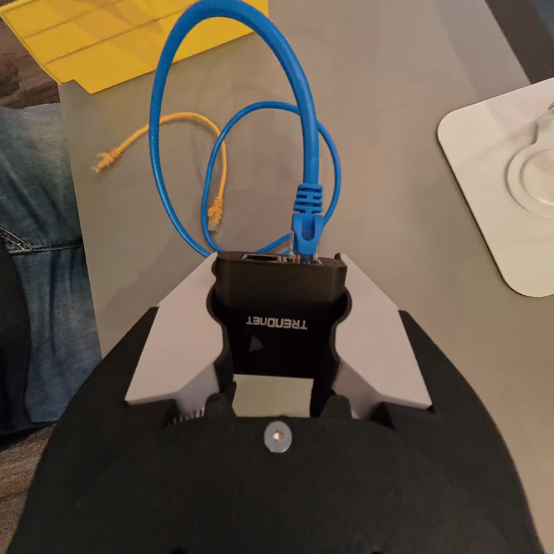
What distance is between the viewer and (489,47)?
28.5 centimetres

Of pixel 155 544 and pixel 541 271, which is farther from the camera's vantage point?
pixel 541 271

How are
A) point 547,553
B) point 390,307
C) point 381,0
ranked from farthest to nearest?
point 381,0 → point 547,553 → point 390,307

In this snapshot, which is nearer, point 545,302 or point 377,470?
point 377,470

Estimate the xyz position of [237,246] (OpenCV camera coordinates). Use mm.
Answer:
(-47, -37, 279)

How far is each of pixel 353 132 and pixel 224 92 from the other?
18.0 cm

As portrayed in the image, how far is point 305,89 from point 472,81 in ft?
1.12

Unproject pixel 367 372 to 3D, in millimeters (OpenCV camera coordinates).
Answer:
(26, 28, 67)

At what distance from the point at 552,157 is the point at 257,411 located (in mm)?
416

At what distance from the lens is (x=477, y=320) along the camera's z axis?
0.24 m

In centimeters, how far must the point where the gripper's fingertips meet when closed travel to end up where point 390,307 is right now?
8.0

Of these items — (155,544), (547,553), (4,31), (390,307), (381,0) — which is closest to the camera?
(155,544)

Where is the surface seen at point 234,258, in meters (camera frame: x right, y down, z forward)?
(-0.017, -0.008, 0.093)

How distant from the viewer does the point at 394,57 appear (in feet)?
0.97

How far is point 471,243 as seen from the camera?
25.5 centimetres

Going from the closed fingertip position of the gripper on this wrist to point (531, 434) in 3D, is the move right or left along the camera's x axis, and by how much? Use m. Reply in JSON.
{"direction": "right", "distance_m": 0.244}

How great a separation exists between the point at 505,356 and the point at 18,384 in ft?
1.86

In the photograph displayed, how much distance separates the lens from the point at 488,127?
0.876 ft

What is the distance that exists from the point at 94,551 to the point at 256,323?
6.6 cm

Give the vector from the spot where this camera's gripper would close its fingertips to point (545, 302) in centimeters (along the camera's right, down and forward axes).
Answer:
(27.6, 4.1, 8.7)

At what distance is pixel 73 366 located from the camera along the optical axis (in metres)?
0.32

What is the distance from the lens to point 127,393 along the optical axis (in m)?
0.06

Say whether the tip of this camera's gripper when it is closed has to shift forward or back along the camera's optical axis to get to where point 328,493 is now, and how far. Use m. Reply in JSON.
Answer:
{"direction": "back", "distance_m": 0.111}

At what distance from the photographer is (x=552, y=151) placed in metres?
0.25

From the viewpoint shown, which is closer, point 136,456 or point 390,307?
point 136,456

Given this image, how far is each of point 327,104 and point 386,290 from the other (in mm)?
243

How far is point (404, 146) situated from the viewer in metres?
0.28
